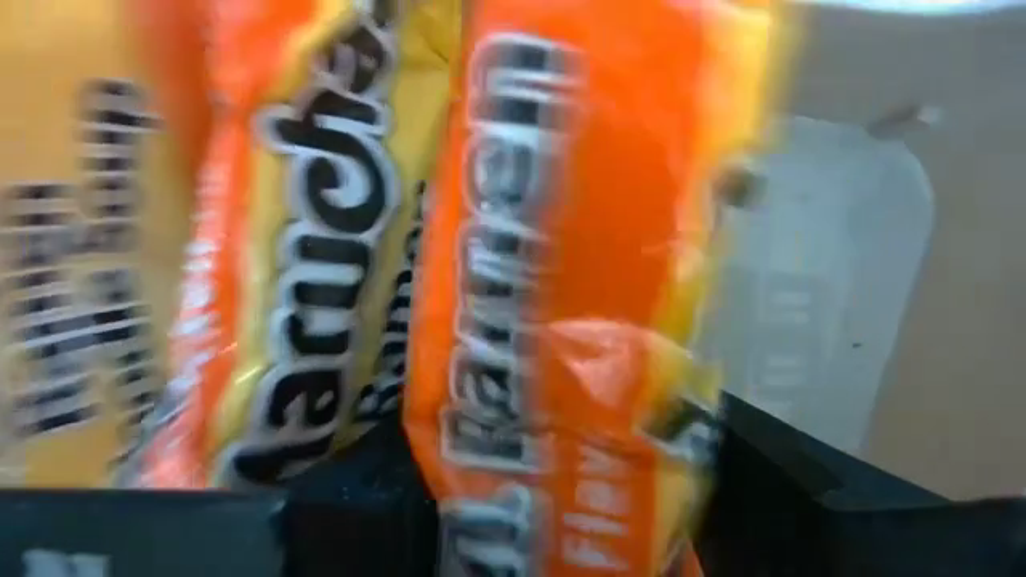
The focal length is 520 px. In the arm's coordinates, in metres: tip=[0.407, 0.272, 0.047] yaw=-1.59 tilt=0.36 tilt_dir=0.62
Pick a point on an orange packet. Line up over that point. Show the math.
Orange packet: at (560, 289)
Where the gripper would land: (565, 383)
Offset right in the image ≈ 0.006 m
Offset up in the image ≈ 0.022 m
Image right, in the arm's axes = (cos(yaw), sin(yaw)) = (cos(-1.59), sin(-1.59)) = (-0.019, -1.000)
Image up, in the arm's axes = (-sin(yaw), cos(yaw)) = (1.000, -0.019)
Move = offset right * image right + offset up * image up = 0.006 * (-0.019, -1.000) + 0.022 * (1.000, -0.019) = (0.022, -0.006) m
Goal = tip + move = (0.407, 0.272) + (0.022, -0.006) = (0.429, 0.266) m
Distance to move = sqrt(0.022^2 + (-0.006)^2) = 0.023 m
Already lined up (within 0.02 m)? 0.023 >= 0.02, so no
